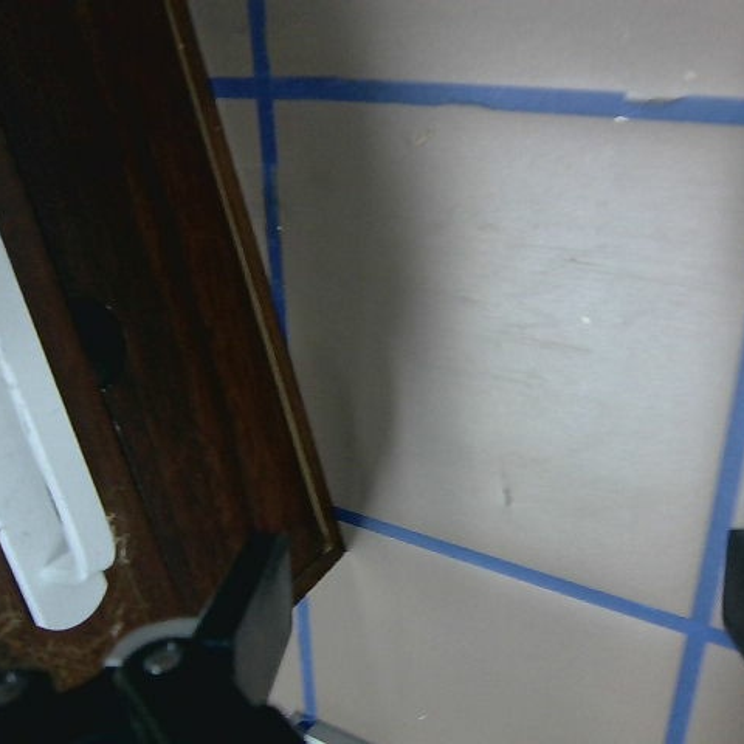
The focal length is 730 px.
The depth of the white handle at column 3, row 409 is 246 millimetres.
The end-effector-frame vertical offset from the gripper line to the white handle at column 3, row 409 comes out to 7 millimetres up.
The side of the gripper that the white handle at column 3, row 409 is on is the left.
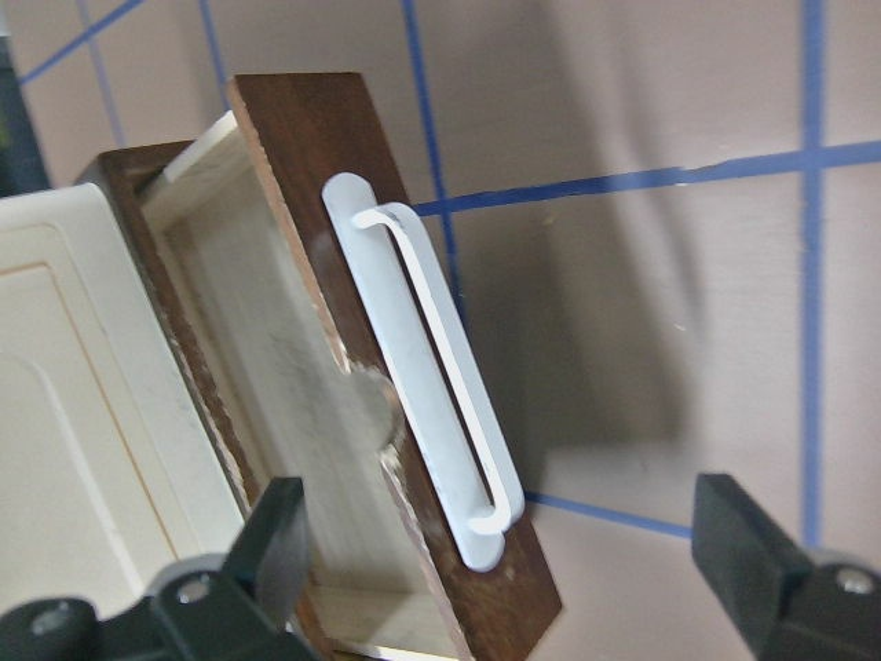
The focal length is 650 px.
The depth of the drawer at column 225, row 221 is 373 millimetres.
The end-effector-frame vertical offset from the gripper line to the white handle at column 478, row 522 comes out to 77 millimetres down.
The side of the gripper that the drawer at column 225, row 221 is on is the left.
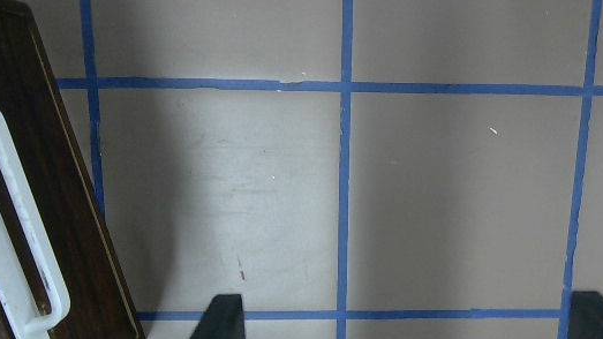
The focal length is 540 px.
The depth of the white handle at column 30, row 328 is 369 millimetres.
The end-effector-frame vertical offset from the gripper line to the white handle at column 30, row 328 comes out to 109 millimetres down.
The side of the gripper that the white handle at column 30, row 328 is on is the left.
